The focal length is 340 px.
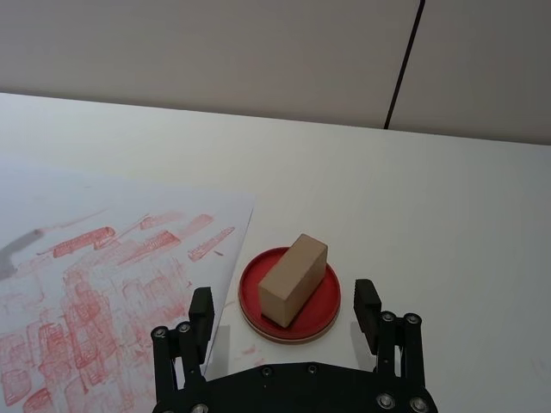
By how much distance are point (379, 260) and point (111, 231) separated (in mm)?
205

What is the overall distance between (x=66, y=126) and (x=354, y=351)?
0.358 m

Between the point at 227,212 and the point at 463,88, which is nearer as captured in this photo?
the point at 227,212

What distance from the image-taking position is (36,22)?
13.98 inches

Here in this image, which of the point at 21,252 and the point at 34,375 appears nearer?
the point at 34,375

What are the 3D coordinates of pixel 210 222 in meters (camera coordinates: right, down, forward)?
(-0.051, 0.012, 0.270)

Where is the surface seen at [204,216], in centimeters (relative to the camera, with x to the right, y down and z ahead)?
(-5.7, 0.8, 27.4)

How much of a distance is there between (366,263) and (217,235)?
4.46 inches

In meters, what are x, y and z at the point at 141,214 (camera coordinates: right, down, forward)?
(-0.108, 0.006, 0.275)

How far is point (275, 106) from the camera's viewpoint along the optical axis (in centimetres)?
37.4

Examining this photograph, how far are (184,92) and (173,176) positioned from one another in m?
0.128

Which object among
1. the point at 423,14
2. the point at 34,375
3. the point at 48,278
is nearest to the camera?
the point at 34,375

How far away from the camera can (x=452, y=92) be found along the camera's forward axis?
1.087ft

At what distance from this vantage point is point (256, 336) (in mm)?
205

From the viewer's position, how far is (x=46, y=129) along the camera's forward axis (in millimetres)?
355

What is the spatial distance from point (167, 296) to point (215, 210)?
0.081 metres

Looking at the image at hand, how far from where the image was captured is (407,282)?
0.770 ft

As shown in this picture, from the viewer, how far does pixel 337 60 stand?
329 mm

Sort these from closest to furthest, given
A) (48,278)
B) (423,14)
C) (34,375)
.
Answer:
(34,375) < (48,278) < (423,14)

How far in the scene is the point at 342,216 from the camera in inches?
10.91

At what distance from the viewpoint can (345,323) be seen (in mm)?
211

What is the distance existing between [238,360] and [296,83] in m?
0.272
